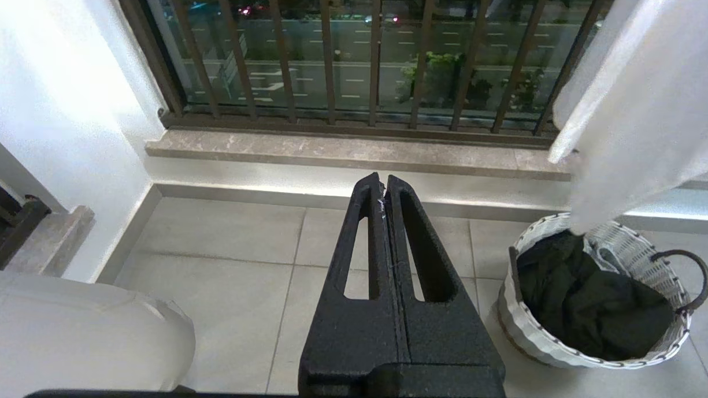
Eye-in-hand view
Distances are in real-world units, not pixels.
Q: What's the as-the-crow-flies distance from the spot at pixel (254, 170) to the spot at pixel (526, 205)? Round it. Write numbers in words.
A: Ninety-four centimetres
Q: What's the as-the-crow-flies distance from the spot at pixel (445, 107) to the spot at pixel (547, 359)? Round it. Write numbers in words.
A: Seventy-four centimetres
Q: What's the as-the-crow-flies distance from the spot at pixel (458, 207) to the spot at pixel (500, 74)? Round it. Write numbers in words.
A: Forty-six centimetres
Q: what is distance of the spot at pixel (500, 74) to the camera
Round it. Write numbers in words.
A: One hundred six centimetres
Q: From the camera's point of view, how much farther is the spot at pixel (526, 205) than the spot at pixel (547, 359)? Round it. Write numbers in words.
A: Thirty-nine centimetres
Q: Give me the range from the camera to the spot at pixel (445, 107). Round it. Write numbers in words.
A: One hundred seventeen centimetres
Q: Could you estimate how far the spot at pixel (44, 58) is from the camera? Round it. Write numbers in words.
A: Ninety-four centimetres
